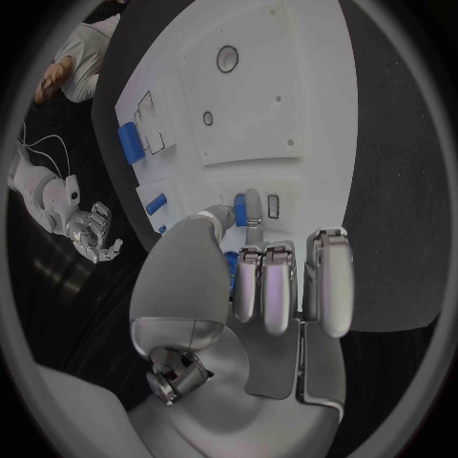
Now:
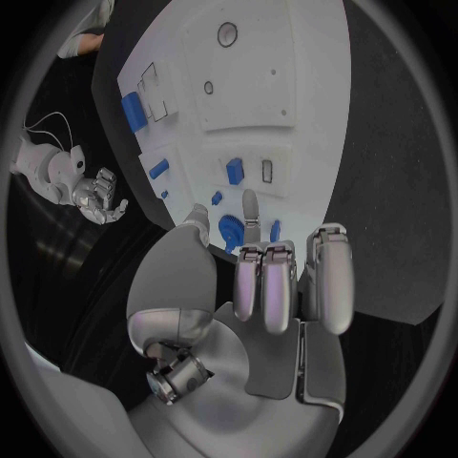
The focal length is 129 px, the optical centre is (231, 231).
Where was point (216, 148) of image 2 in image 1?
[216, 183]
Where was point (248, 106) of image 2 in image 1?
[251, 137]
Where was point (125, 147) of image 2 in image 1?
[123, 178]
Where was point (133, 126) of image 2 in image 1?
[129, 158]
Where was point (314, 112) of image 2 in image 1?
[321, 139]
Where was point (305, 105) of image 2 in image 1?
[312, 132]
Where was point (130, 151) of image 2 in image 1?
[128, 182]
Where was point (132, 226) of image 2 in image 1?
[130, 257]
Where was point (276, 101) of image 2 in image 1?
[281, 130]
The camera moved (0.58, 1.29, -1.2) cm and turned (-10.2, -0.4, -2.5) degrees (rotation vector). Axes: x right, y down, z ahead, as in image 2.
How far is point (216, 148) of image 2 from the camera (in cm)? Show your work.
In image 1: (216, 183)
Lens distortion: too large to triangulate
Estimated depth ≈ 15.3 cm
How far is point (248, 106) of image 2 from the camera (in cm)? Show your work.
In image 1: (251, 137)
Lens distortion: too large to triangulate
Estimated depth ≈ 10.3 cm
